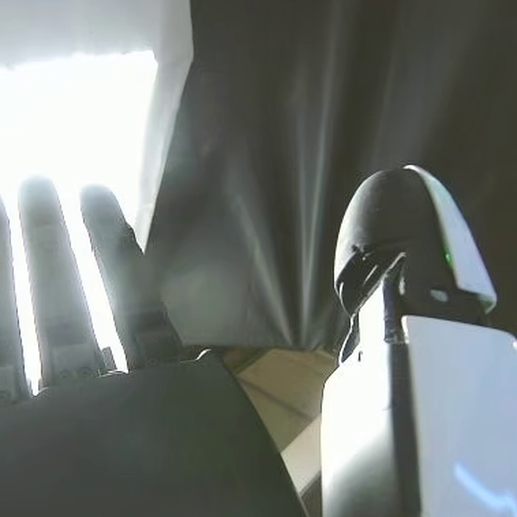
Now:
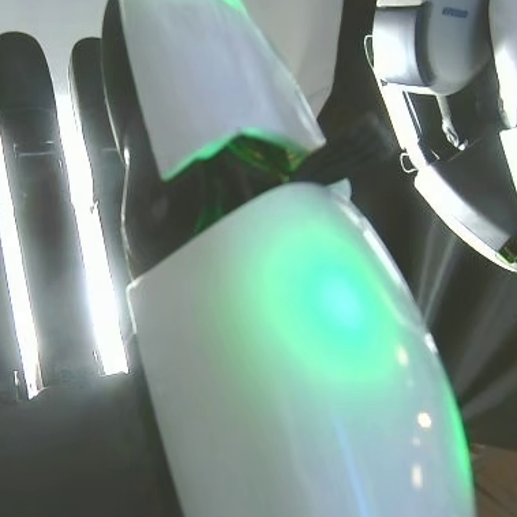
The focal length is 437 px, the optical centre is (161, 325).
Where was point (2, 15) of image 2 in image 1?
out of view
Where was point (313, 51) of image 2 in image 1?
[168, 27]
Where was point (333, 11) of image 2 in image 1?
out of view
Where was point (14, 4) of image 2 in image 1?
out of view
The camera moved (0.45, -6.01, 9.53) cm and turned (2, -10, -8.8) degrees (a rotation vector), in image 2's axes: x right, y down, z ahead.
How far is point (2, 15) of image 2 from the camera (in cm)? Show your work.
Same point in image 1: out of view, so can't triangulate
Depth: about 26.0 cm
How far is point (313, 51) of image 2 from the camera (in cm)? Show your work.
Same point in image 1: (168, 27)
Lens distortion: too large to triangulate
Depth: about 39.1 cm
